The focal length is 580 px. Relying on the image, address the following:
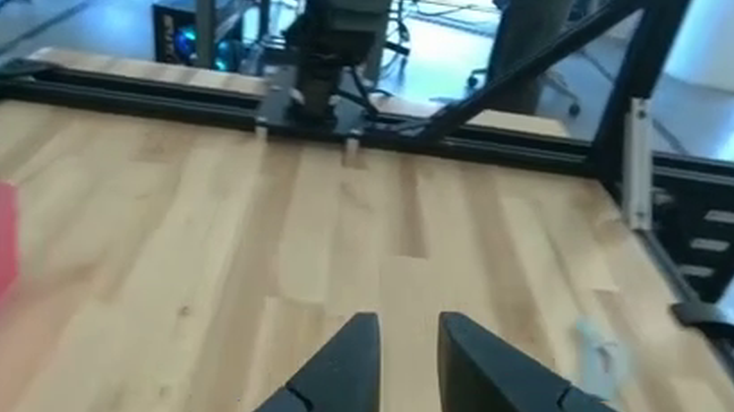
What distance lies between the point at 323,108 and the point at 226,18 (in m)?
1.828

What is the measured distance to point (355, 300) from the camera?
450 millimetres

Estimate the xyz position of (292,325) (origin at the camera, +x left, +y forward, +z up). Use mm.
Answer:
(54, 415, -86)

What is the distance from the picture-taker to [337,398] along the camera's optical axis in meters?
0.070

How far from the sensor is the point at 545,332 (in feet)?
1.469

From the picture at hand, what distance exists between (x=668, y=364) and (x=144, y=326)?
0.387 meters

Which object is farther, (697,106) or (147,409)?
(697,106)

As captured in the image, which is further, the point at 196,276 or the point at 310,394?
the point at 196,276

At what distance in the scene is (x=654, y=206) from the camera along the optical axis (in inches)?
27.84

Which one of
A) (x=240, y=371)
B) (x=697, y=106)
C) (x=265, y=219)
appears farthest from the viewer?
(x=697, y=106)

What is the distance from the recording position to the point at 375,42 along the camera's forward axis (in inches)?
25.19

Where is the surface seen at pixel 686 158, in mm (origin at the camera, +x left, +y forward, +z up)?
(-402, 738, 59)

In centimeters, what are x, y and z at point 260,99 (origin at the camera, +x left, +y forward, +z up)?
(13.2, 72.5, 13.1)

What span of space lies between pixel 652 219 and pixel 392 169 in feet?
1.093

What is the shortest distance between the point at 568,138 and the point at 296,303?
45.7 centimetres

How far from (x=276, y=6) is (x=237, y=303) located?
2865 millimetres

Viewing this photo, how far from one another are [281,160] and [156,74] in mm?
268

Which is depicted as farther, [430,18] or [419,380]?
[430,18]

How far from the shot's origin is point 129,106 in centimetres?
67.5

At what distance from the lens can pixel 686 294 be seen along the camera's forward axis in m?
0.519

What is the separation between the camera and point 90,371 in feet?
1.157

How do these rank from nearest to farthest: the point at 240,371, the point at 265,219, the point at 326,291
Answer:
the point at 240,371
the point at 326,291
the point at 265,219

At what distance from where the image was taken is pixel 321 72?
65.9 centimetres
